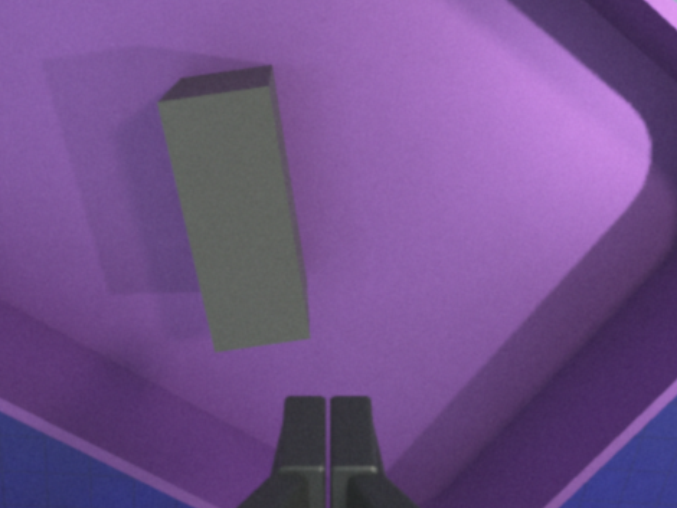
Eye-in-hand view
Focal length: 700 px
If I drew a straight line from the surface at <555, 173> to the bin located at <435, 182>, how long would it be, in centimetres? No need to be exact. 4 centimetres
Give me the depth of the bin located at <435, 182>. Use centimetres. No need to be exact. 25 centimetres
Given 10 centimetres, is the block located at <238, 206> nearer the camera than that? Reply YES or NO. NO
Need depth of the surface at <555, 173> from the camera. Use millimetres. 256 millimetres
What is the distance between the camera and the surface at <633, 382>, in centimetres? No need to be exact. 25 centimetres
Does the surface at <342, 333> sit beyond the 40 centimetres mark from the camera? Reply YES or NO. NO
